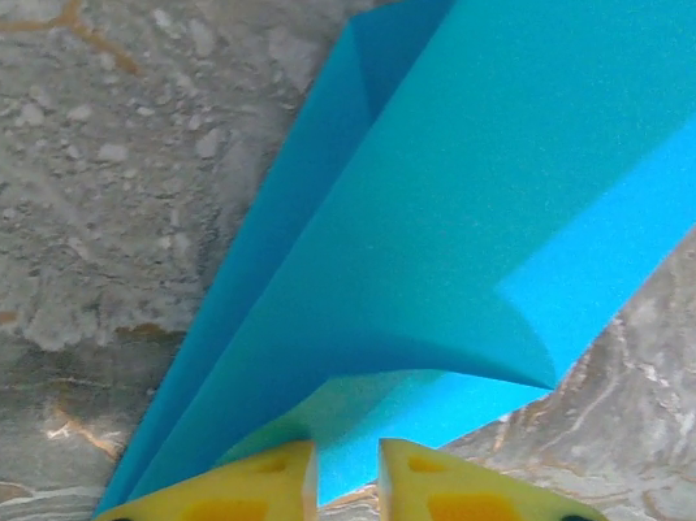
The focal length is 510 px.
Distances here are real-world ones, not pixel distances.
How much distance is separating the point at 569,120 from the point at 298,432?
0.083 metres

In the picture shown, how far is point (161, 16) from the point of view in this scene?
0.082 m

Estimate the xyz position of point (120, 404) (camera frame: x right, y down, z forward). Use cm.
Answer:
(-4.4, 2.8, 9.7)

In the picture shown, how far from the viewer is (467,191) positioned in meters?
0.101

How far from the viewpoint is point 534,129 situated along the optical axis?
0.336 ft

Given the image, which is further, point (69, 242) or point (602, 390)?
point (602, 390)

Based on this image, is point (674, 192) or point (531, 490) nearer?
point (531, 490)

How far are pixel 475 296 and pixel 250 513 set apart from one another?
0.063 meters

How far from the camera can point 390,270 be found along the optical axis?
10.0cm

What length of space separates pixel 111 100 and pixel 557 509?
3.50 inches

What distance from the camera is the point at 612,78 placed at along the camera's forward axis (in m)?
0.106

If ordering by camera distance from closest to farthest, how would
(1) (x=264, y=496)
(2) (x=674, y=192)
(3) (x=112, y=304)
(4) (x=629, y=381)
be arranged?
(1) (x=264, y=496) → (3) (x=112, y=304) → (2) (x=674, y=192) → (4) (x=629, y=381)

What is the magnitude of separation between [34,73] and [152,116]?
18 mm

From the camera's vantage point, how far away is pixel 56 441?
0.310 ft

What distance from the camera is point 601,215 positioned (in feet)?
0.384

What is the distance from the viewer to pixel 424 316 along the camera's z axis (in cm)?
10.5

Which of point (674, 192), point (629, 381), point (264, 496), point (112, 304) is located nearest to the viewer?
point (264, 496)

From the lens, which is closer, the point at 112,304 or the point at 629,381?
the point at 112,304

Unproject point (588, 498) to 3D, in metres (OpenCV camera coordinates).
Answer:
(0.076, 0.075, 0.158)

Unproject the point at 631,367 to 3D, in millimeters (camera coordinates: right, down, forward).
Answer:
(82, 31, 147)

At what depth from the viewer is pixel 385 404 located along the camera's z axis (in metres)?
0.108

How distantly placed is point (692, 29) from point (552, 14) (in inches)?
1.46
